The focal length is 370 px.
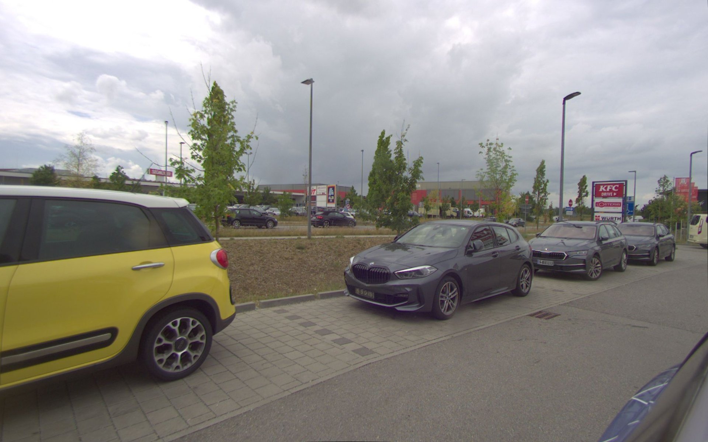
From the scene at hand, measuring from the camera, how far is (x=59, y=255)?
2.70 metres

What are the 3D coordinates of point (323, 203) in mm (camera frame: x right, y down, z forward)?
(-3491, -1690, 49307)

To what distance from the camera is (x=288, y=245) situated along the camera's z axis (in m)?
15.2

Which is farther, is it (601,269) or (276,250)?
(276,250)

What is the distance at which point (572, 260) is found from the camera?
902 cm

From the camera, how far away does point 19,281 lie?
2473 millimetres

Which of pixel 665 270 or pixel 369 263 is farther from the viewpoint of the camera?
pixel 665 270

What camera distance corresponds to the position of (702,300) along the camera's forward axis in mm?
6923

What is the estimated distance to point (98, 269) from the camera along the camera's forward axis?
2.82 meters

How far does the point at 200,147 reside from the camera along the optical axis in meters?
9.44

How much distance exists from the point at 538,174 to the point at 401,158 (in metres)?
29.1

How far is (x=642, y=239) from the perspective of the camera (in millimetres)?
12675

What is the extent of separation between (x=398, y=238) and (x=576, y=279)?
17.5ft

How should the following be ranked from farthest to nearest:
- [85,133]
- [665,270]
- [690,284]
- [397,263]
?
[85,133], [665,270], [690,284], [397,263]

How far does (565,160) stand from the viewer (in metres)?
13.7

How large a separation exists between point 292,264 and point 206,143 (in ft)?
20.4

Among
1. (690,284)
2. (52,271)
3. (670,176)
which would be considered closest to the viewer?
(52,271)

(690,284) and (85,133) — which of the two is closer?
(690,284)

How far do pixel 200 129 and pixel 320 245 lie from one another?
315 inches

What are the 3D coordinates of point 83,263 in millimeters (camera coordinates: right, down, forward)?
(-2008, 343, 2767)

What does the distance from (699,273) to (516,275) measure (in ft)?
25.4

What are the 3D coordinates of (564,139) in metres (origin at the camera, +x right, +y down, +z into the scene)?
(8.04, -2.78, 13.66)

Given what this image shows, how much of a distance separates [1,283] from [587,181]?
5124cm
